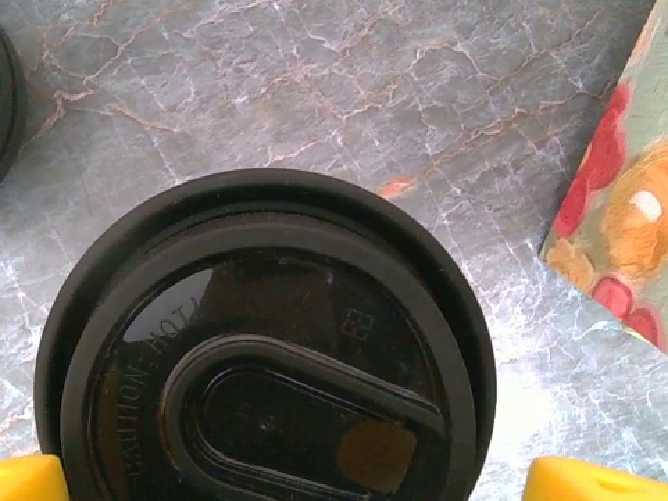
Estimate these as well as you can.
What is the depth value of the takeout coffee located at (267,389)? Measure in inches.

roughly 3.7 in

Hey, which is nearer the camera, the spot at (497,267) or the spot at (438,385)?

the spot at (438,385)

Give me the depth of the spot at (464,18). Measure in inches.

roughly 8.5 in

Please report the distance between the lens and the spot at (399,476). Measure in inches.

roughly 3.8 in

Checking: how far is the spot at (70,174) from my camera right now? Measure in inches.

roughly 7.9 in

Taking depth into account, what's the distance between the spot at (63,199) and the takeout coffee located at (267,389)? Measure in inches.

roughly 5.8 in

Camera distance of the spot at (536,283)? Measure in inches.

roughly 8.8 in

